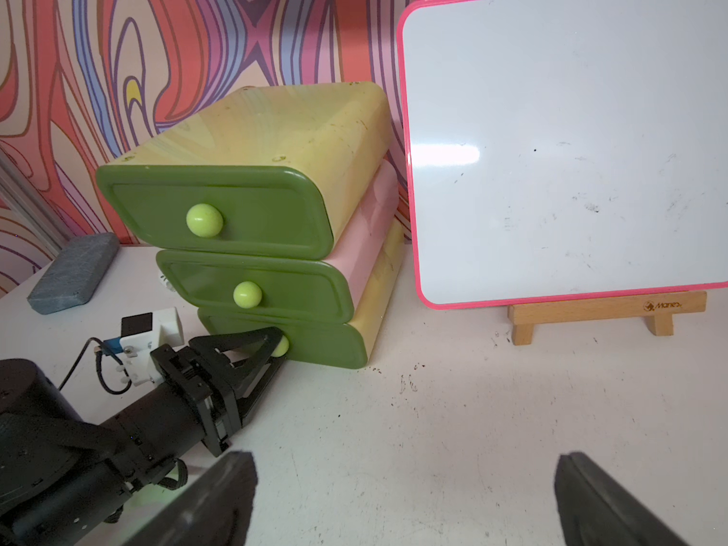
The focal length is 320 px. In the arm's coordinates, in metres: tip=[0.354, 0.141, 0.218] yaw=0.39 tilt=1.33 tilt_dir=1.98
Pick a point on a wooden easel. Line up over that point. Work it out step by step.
Wooden easel: pixel (655, 307)
Spot straight below the gripper: below the picture
Error right in the picture ≈ 0.240 m
Error up in the picture ≈ 0.202 m
Picture right, in the arm's axes = (cos(yaw), sin(yaw)) = (cos(0.39), sin(0.39)) = (0.925, 0.380)
Picture up, in the arm's axes = (-sin(yaw), cos(yaw)) = (-0.380, 0.925)
Move = error right × picture right + error up × picture up = 0.240 × (0.925, 0.380) + 0.202 × (-0.380, 0.925) = (0.145, 0.278) m
Goal = tip + move = (0.354, 0.141) + (0.145, 0.278) = (0.499, 0.419) m
Length of the move = √(0.145² + 0.278²) = 0.314 m
Lined up before the move (within 0.02 m)? 0.314 ≥ 0.02, so no
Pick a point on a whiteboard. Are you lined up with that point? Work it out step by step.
Whiteboard: pixel (588, 113)
Spot straight below the gripper: below the picture
Error right in the picture ≈ 0.170 m
Error up in the picture ≈ 0.301 m
Picture right, in the arm's axes = (cos(yaw), sin(yaw)) = (cos(0.39), sin(0.39)) = (0.925, 0.380)
Picture up, in the arm's axes = (-sin(yaw), cos(yaw)) = (-0.380, 0.925)
Move = error right × picture right + error up × picture up = 0.170 × (0.925, 0.380) + 0.301 × (-0.380, 0.925) = (0.043, 0.343) m
Goal = tip + move = (0.354, 0.141) + (0.043, 0.343) = (0.397, 0.484) m
Length of the move = √(0.043² + 0.343²) = 0.346 m
Lined up (within 0.02 m)? 0.346 ≥ 0.02, so no
